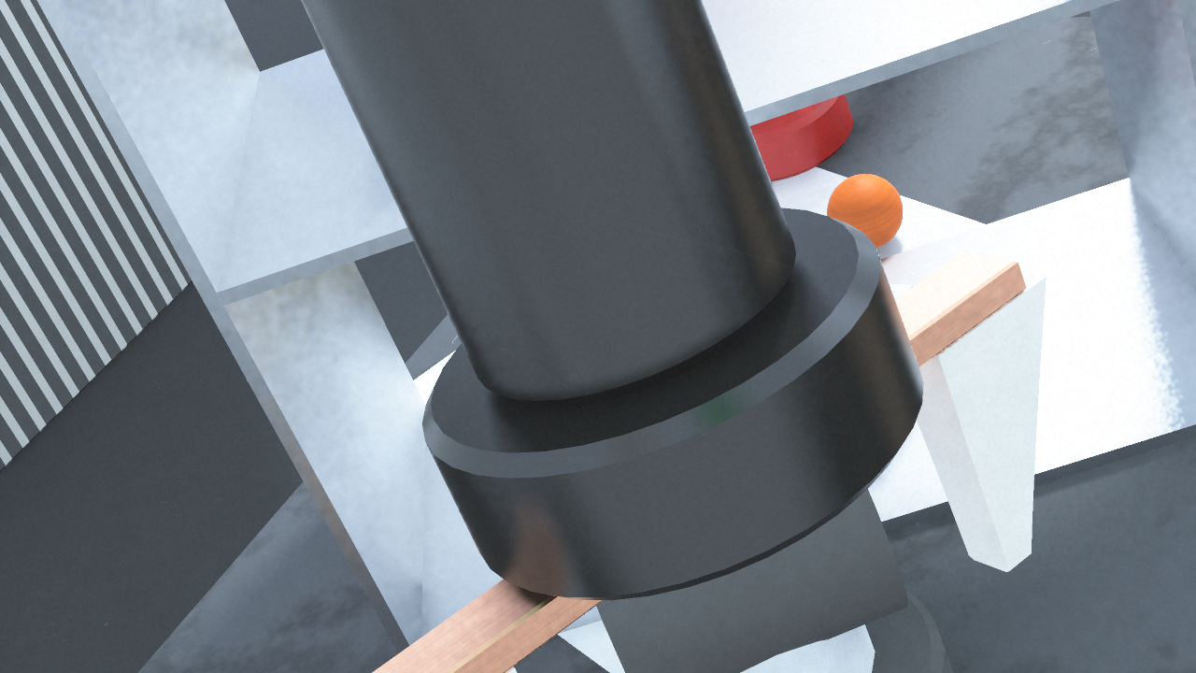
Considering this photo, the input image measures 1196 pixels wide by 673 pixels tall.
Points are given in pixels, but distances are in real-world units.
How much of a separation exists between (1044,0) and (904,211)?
357 millimetres

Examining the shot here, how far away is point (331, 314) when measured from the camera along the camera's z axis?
40.11 inches

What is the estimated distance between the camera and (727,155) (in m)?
0.280

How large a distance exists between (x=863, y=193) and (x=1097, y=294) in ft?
0.499

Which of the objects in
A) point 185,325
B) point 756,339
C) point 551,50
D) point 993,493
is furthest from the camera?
point 185,325

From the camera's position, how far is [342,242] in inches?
33.48

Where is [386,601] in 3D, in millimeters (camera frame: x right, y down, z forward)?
(-100, 125, 951)

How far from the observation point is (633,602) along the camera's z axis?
752 millimetres

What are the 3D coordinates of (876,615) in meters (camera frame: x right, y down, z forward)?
(0.109, 0.109, 0.786)

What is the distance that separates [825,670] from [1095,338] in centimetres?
28.4

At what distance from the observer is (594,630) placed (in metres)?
0.960

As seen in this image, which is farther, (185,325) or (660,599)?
(185,325)

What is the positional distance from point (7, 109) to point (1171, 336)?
2222 millimetres

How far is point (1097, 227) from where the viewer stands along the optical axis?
1.071 meters

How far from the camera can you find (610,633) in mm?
753

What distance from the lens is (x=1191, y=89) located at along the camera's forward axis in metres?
0.836

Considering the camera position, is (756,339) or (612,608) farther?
(612,608)

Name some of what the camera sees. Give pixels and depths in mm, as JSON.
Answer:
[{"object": "ball", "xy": [868, 207], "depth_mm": 1113}]
